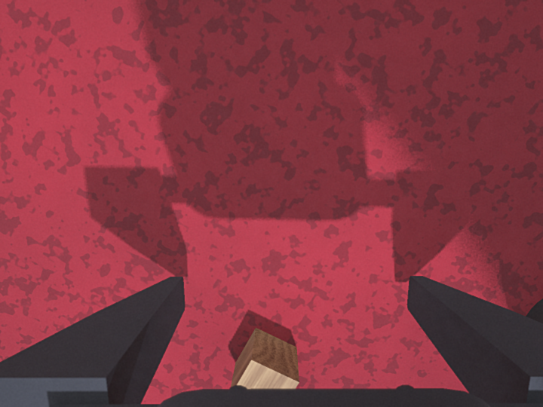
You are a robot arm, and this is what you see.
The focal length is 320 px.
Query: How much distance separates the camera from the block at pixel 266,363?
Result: Approximately 13 centimeters.
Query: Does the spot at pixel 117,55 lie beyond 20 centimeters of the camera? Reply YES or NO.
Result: NO
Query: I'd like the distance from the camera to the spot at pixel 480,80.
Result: Looks like 13 centimeters.
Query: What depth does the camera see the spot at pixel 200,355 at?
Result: It's roughly 16 centimeters from the lens.
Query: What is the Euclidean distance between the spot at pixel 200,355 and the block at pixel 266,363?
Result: I get 4 centimeters.
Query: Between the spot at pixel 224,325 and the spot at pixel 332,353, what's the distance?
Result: It's about 5 centimeters.
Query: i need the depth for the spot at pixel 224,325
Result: Its depth is about 15 centimeters.
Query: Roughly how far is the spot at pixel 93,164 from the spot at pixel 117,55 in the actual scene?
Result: Looks like 5 centimeters.
